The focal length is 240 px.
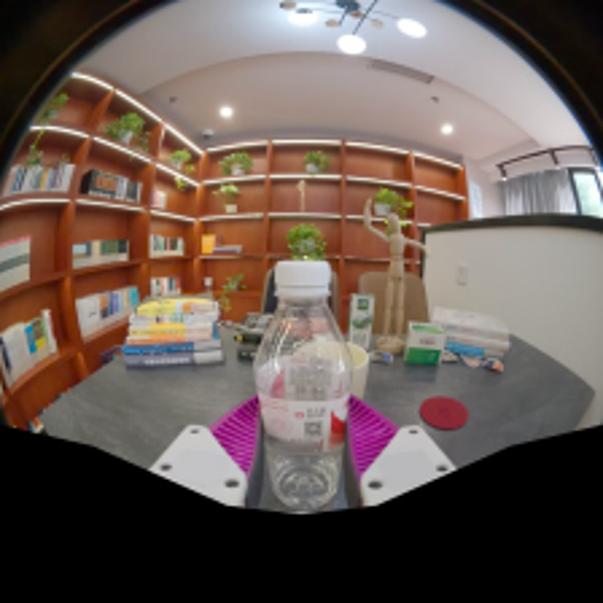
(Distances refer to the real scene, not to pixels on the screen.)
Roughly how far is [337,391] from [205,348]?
426 millimetres

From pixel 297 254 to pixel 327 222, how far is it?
0.514 m

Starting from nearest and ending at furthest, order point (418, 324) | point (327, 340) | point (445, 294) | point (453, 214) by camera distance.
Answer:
point (327, 340) < point (418, 324) < point (445, 294) < point (453, 214)

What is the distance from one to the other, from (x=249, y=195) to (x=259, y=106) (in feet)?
3.469

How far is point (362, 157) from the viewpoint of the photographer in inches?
88.52

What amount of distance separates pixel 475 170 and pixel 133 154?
12.182 ft

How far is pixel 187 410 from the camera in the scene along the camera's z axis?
29.8 cm

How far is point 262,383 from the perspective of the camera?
11.2 cm

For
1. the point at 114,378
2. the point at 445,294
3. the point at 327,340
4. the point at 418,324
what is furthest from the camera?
the point at 445,294

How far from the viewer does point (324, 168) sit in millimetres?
2186

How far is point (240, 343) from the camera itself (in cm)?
51.1

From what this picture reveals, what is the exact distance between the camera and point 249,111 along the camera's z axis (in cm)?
171.0

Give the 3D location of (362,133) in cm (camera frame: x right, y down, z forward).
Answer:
(66.5, -187.3, 207.5)

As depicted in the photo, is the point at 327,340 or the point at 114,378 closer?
the point at 327,340

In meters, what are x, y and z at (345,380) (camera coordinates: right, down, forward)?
(0.022, 0.040, 0.112)

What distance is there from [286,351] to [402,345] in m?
0.483

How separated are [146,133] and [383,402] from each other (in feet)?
7.411

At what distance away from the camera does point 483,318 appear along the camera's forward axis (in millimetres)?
508

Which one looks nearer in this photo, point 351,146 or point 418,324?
point 418,324

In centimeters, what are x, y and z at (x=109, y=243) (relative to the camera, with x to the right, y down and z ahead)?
(-144.5, -42.6, 125.7)

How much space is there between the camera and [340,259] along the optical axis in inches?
94.07

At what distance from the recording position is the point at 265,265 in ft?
8.122

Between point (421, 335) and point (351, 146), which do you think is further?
point (351, 146)
